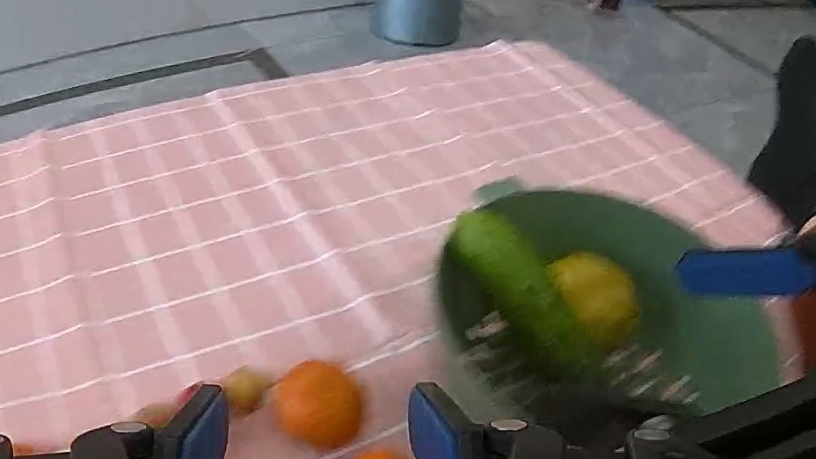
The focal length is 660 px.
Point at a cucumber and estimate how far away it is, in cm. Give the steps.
Location: (502, 260)
Opposite edges: (500, 312), (548, 278)
Span in pixels = sqrt((548 - 500)^2 + (312 - 278)^2) = 59 px
Actual span ≈ 2.9 cm
Distance from the camera = focal length * actual span / span in pixels = 660 * 2.9 / 59 = 32.4 cm
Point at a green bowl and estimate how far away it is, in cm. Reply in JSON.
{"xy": [722, 344], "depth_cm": 32.0}
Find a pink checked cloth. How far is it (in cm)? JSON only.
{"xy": [33, 287], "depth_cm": 40.3}
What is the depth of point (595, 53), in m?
1.720
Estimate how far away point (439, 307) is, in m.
0.292
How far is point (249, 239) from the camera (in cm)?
44.5
